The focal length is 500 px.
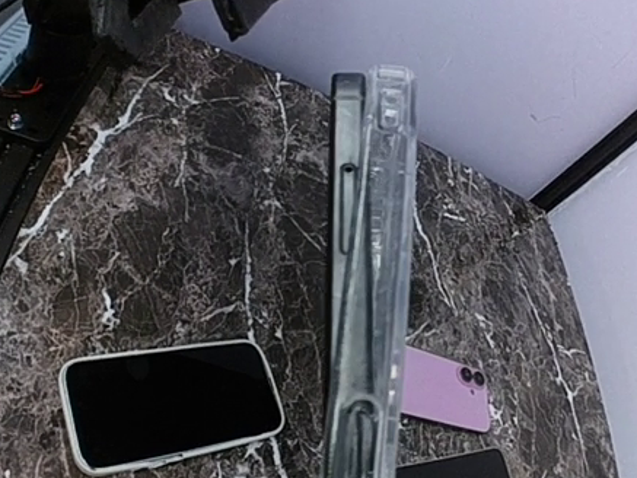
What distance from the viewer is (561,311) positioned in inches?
25.60

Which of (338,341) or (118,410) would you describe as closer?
(338,341)

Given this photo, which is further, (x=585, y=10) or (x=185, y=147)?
(x=585, y=10)

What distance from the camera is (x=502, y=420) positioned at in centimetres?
46.4

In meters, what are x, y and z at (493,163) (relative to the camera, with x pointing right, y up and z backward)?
(0.292, 0.129, -0.799)

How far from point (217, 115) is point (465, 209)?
0.35m

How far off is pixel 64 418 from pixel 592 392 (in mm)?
622

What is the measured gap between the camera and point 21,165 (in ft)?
1.17

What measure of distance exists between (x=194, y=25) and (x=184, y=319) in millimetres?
409

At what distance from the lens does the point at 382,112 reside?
0.317 ft

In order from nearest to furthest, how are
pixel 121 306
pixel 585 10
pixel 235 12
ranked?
pixel 235 12 < pixel 121 306 < pixel 585 10

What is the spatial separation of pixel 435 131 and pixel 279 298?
44.9cm

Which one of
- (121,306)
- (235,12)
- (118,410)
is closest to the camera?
(235,12)

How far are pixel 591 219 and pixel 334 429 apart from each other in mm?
820

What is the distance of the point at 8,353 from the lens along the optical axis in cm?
27.6

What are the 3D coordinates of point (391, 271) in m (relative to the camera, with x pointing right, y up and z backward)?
(0.012, -0.005, -0.079)

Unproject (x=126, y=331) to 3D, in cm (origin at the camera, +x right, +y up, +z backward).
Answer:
(-13.6, -6.3, -33.0)

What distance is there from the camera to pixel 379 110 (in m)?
0.10

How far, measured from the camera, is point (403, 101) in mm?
99

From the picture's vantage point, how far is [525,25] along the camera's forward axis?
604 millimetres

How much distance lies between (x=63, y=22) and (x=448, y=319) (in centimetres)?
46.4

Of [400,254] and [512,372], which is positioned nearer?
[400,254]

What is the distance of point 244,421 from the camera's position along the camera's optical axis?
1.068ft
